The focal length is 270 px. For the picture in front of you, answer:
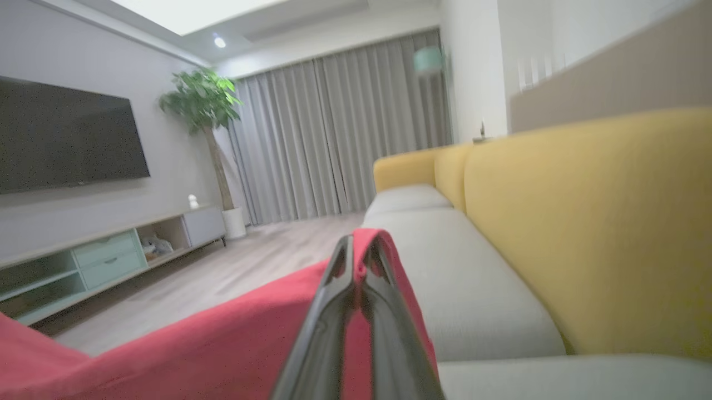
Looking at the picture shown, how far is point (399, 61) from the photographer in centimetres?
325.0

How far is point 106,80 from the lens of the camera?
2250 mm

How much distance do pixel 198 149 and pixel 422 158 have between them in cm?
259.4

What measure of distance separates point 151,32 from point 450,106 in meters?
3.23

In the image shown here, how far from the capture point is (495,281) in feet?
2.10

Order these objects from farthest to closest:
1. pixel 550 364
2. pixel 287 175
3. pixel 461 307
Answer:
1. pixel 287 175
2. pixel 461 307
3. pixel 550 364

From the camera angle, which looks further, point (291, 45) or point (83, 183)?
point (291, 45)

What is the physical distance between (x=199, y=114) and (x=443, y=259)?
314.7 cm

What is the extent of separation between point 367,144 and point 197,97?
1.96 meters

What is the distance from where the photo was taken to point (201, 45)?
316.2 centimetres

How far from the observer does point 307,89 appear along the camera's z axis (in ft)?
11.47

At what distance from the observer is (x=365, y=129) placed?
3.50 m

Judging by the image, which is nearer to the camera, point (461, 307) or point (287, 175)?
point (461, 307)

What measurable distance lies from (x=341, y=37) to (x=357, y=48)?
22.5cm

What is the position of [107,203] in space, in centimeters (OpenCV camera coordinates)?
(-202.5, -16.1, 217.2)

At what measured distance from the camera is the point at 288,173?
3.80 meters

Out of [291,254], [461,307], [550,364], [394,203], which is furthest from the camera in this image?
[291,254]

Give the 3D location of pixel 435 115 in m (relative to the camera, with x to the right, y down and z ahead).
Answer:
(0.966, -1.305, 3.331)

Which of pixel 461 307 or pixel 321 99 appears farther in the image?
pixel 321 99

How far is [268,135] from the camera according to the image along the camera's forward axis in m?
3.72

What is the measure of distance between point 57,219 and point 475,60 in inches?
124.89

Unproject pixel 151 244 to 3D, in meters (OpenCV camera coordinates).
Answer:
(-1.794, 0.193, 2.368)

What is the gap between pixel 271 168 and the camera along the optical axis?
382.2cm
